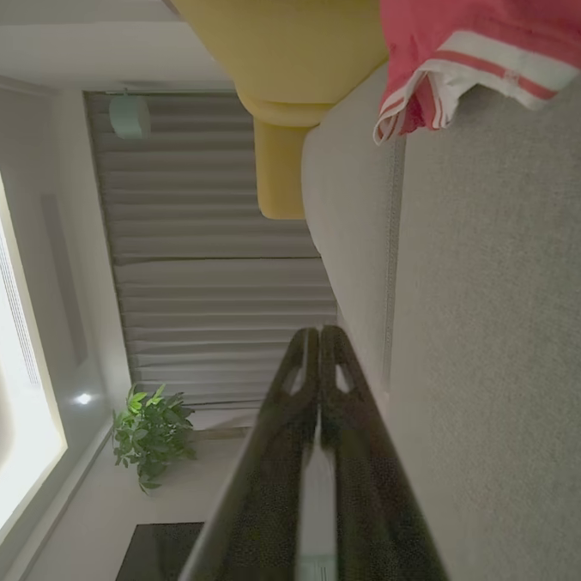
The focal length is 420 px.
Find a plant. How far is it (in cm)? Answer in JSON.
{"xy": [153, 427], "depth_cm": 349.4}
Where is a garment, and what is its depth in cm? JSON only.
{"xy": [504, 26], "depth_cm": 13.9}
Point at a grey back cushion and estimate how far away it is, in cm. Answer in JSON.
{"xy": [351, 166], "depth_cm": 77.8}
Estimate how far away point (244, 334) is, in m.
4.184
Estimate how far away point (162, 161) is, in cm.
357.8
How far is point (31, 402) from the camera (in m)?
3.072
